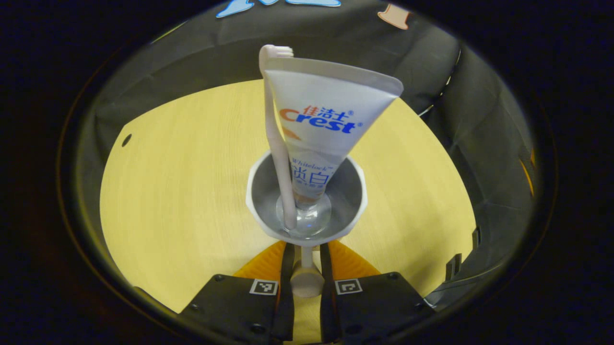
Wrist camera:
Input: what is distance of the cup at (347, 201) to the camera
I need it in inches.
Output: I'd estimate 4.9 inches.
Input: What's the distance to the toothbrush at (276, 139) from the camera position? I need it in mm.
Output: 95 millimeters or so.
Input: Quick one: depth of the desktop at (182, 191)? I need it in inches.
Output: It's about 8.3 inches away.
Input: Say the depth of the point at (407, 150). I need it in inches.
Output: Estimated at 12.7 inches.
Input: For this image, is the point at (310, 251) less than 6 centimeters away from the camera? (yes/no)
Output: No
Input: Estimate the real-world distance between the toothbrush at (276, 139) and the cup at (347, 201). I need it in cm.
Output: Roughly 8.1 centimeters.
